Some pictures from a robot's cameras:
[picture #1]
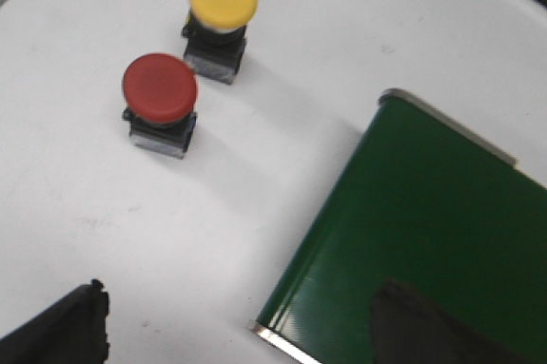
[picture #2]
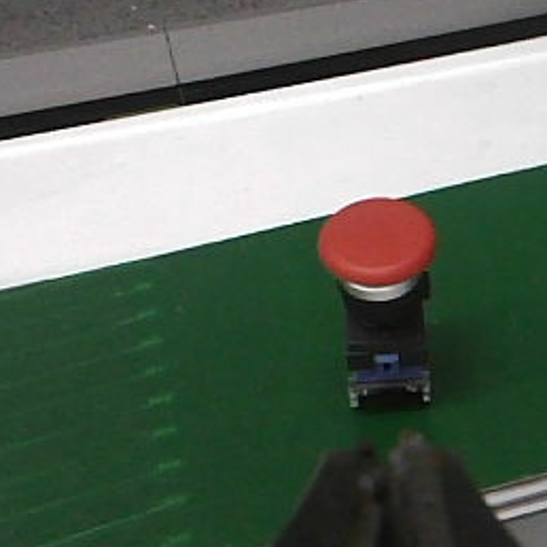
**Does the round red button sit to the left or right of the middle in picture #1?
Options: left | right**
left

